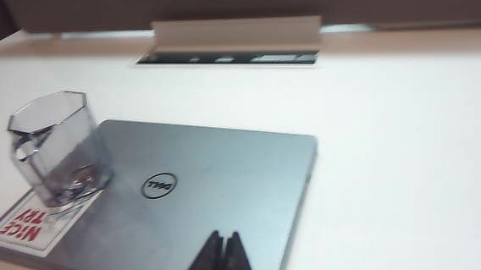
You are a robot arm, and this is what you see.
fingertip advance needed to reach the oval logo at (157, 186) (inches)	10.1
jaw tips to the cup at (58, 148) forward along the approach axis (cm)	24.0
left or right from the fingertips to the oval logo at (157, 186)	left
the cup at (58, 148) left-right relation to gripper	left
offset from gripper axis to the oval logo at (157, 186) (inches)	left: 4.5 / down: 9.2
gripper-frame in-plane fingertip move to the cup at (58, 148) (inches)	left: 7.9 / down: 6.5
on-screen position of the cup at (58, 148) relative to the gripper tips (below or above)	above
